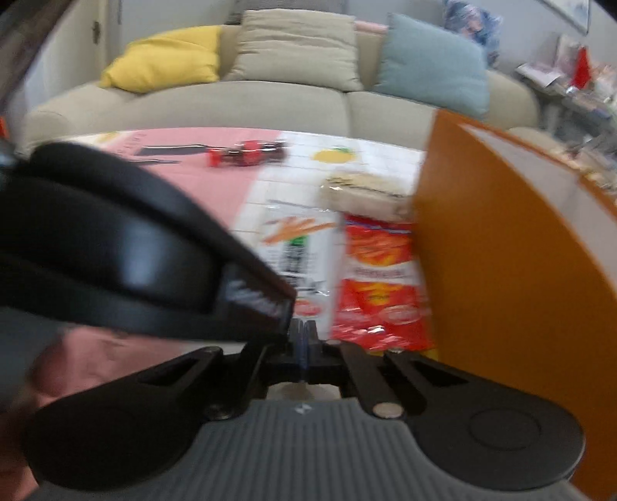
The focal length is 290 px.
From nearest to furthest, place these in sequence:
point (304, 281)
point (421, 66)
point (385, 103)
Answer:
point (304, 281) → point (385, 103) → point (421, 66)

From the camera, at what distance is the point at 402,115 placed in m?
0.636

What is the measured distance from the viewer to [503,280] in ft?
0.352

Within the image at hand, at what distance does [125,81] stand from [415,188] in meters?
1.002

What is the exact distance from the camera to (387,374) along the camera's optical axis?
0.259 ft

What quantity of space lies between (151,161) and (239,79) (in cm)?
62.6

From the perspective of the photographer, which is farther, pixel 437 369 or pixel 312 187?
pixel 312 187

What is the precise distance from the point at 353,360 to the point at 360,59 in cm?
113.9

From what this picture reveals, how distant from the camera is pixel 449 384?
68 mm

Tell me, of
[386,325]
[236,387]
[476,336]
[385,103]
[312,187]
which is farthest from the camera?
[385,103]

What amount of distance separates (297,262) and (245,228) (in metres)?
0.060

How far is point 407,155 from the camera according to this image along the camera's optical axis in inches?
17.07

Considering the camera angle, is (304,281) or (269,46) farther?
(269,46)

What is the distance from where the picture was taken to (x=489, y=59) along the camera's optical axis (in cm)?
87.8

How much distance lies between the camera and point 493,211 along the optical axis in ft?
0.394

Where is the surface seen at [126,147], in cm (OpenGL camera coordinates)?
(-29.3, 18.6, -38.1)

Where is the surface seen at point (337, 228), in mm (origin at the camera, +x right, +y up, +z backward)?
(28, 28, -248)

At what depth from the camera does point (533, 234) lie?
8.8 centimetres

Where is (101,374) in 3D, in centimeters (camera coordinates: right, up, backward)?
(-12.0, -6.7, -12.9)

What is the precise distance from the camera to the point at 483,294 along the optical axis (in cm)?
12.3

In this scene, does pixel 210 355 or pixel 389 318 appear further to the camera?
pixel 389 318

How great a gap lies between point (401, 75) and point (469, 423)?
108.9 centimetres

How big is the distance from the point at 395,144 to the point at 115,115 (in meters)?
0.687
